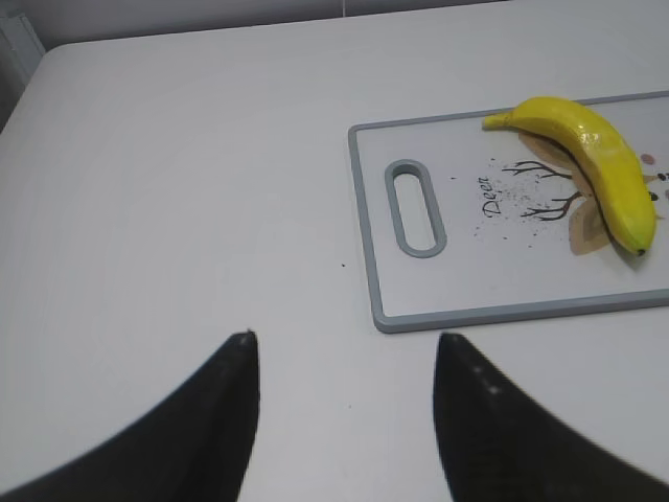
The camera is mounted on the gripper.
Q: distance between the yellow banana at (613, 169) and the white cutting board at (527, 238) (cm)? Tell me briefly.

approx 8.7 centimeters

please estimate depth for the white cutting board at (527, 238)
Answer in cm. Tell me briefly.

40.9 centimeters.

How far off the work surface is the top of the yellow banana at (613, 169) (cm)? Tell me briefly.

Its top is 3.8 centimeters up.

